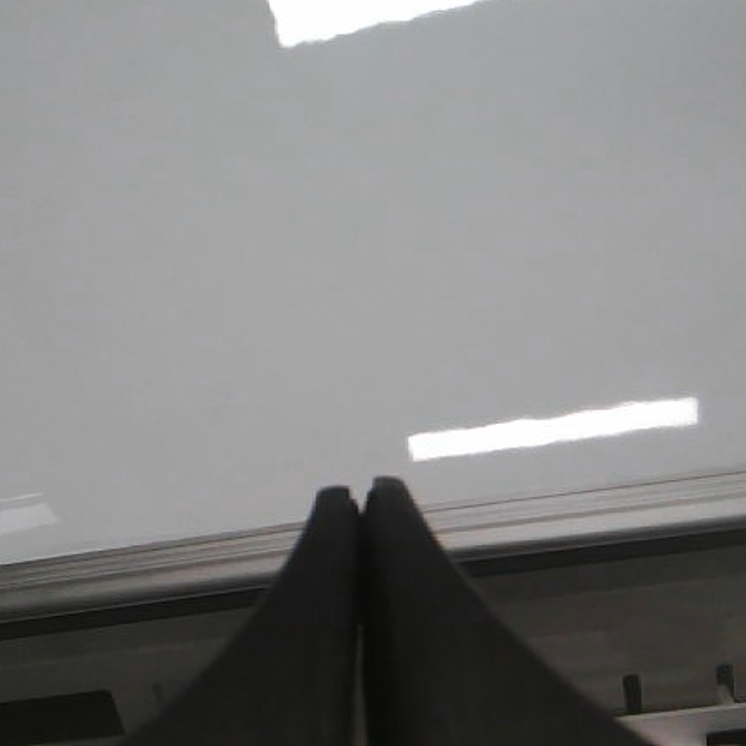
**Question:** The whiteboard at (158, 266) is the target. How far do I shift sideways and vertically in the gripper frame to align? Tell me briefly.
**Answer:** It's 0.083m to the left and 0.032m down.

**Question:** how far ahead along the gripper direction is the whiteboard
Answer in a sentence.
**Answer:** To be level with the whiteboard, the gripper must still advance 0.235m.

